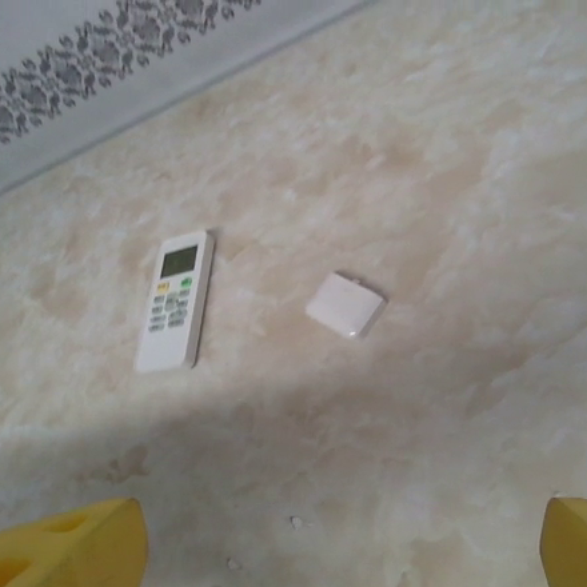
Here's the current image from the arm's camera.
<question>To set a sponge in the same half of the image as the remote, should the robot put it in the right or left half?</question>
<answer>left</answer>
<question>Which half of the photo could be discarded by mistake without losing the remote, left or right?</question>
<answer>right</answer>
